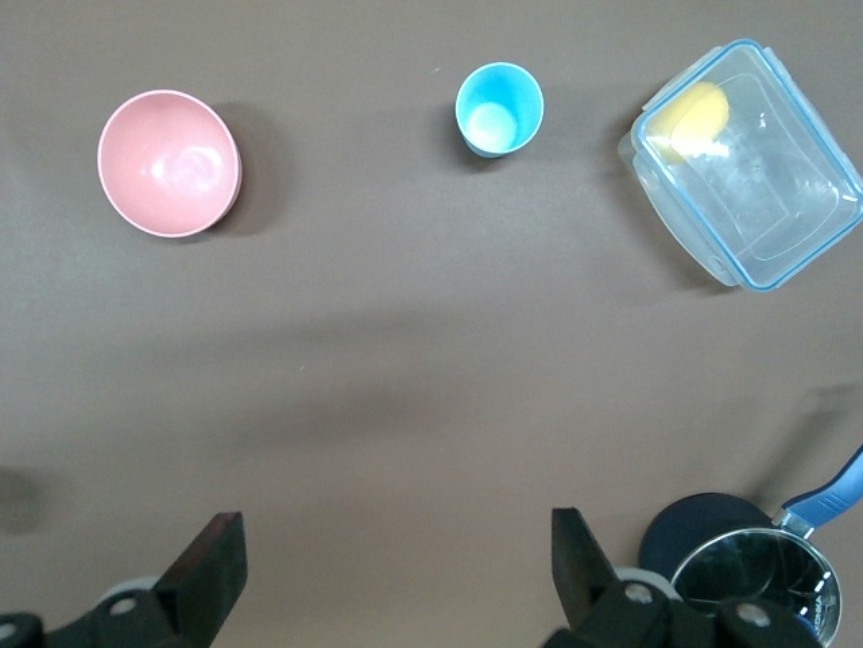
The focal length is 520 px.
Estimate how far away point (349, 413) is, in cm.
57.2
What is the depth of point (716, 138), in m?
0.47
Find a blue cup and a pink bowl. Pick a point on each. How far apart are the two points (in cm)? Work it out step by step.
Blue cup: at (499, 101), depth ≈ 51.5 cm
Pink bowl: at (169, 155), depth ≈ 52.1 cm
Offset in the image plane ≈ 33.5 cm
Depth offset = 52.1 - 51.5 = 0.6 cm
Distance = √(offset in the image plane² + depth offset²) = √(33.5² + 0.6²) = 33.5 cm
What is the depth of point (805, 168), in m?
0.47
